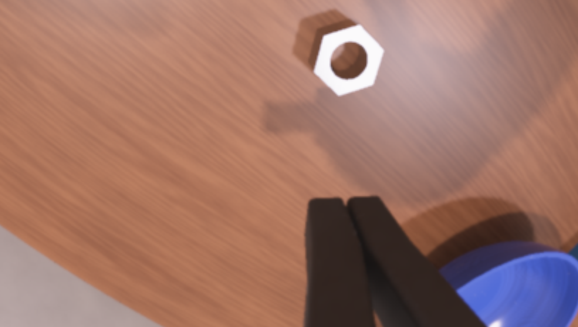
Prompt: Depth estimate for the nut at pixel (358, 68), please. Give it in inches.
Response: About 7.7 in from the camera.

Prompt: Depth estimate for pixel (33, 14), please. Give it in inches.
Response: About 6.6 in from the camera.

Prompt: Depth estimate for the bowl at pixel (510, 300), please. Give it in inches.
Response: About 11.6 in from the camera.

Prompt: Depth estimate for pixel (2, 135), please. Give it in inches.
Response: About 7.5 in from the camera.

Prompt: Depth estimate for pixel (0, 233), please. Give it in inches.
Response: About 23.3 in from the camera.

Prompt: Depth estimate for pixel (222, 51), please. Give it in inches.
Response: About 7.4 in from the camera.

